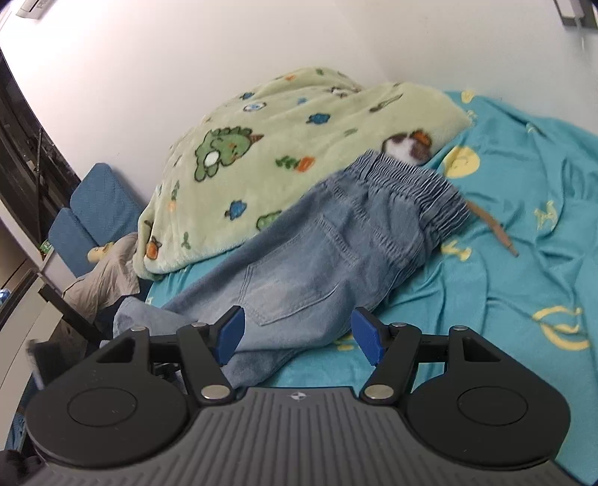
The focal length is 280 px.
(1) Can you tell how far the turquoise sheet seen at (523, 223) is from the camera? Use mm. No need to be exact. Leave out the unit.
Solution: 222
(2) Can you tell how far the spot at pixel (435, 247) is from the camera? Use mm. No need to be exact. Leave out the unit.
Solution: 275
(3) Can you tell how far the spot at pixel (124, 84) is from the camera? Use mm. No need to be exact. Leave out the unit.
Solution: 884
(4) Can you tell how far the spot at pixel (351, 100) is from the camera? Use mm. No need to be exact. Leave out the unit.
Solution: 614
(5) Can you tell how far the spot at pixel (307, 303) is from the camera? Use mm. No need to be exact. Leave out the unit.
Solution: 295
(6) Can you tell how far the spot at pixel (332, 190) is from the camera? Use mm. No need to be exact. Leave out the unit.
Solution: 411
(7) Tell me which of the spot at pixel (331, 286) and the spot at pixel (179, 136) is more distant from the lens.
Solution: spot at pixel (179, 136)
